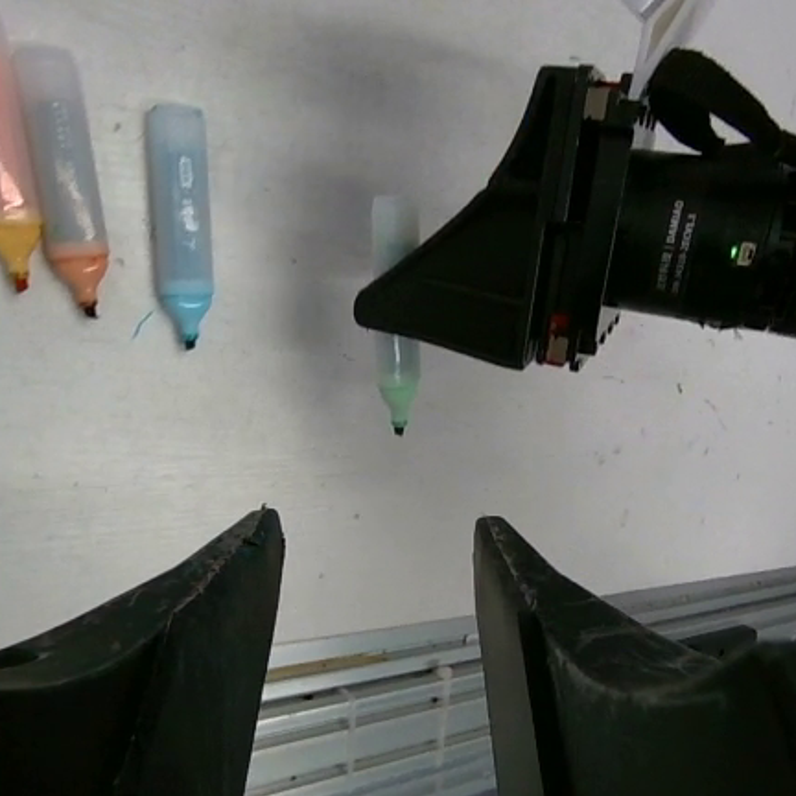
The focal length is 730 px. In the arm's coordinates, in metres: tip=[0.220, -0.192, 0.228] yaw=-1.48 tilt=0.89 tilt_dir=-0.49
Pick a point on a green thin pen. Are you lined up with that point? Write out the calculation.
Green thin pen: at (397, 216)
Spot straight below the gripper: (124, 416)
Gap right in the image ~ 0.108 m
Gap up in the image ~ 0.089 m
Image right, in the arm's axes = (cos(yaw), sin(yaw)) = (cos(-1.48), sin(-1.48)) = (0.091, -0.996)
Image up, in the arm's axes = (-sin(yaw), cos(yaw)) = (0.996, 0.091)
Move = gap right * image right + gap up * image up = 0.108 * (0.091, -0.996) + 0.089 * (0.996, 0.091) = (0.098, -0.099) m
Target = tip + move = (0.220, -0.192) + (0.098, -0.099) = (0.318, -0.291) m
Distance to move = sqrt(0.098**2 + (-0.099)**2) = 0.139 m
Lined up (within 0.02 m)? 0.139 >= 0.02, so no
